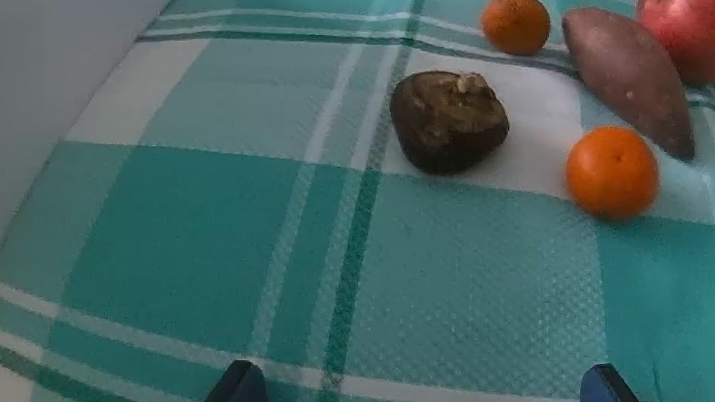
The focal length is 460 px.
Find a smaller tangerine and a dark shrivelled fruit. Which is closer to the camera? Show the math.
Smaller tangerine: pixel (516, 23), depth: about 18.6 cm
Dark shrivelled fruit: pixel (448, 121), depth: about 14.5 cm
Comparison: 14.5 < 18.6
Closer to the camera: dark shrivelled fruit
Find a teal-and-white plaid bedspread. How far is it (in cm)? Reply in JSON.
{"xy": [441, 288], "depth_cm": 13.6}
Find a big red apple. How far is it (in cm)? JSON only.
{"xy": [698, 21], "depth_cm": 16.9}
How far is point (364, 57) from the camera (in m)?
0.192
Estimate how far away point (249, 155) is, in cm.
15.8
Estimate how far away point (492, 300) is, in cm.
13.5
